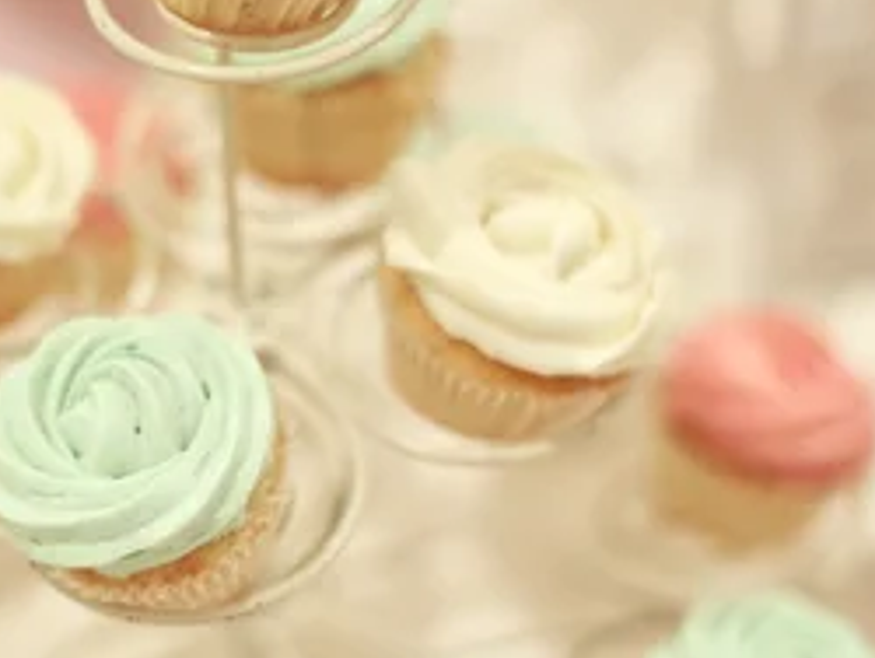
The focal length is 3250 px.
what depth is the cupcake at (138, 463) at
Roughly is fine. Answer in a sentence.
In this image, the depth of the cupcake at (138, 463) is roughly 68 centimetres.

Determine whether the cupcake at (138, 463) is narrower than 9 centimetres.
yes

